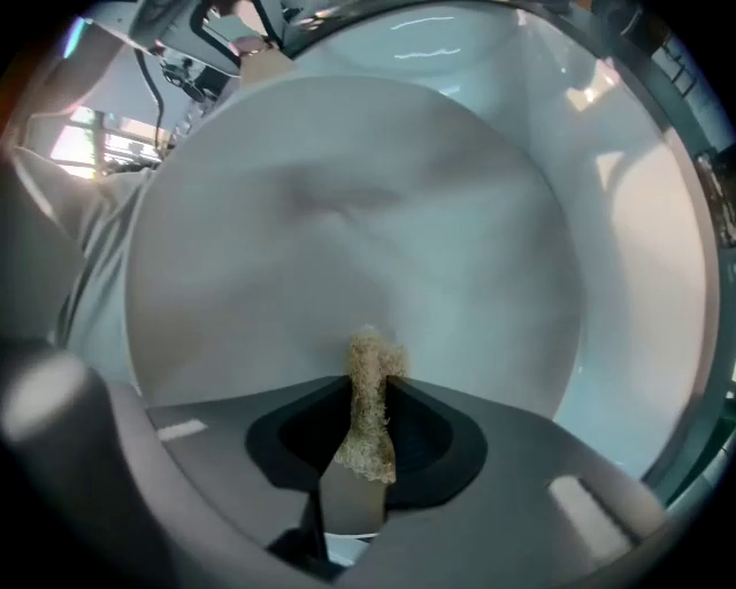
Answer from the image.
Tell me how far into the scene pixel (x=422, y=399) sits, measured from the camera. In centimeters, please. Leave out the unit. 7.5
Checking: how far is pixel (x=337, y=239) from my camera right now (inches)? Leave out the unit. 5.5
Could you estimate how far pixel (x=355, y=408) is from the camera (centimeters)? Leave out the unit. 9.4
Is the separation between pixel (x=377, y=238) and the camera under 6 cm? no
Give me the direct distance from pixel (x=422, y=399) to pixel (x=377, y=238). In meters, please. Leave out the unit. 0.120
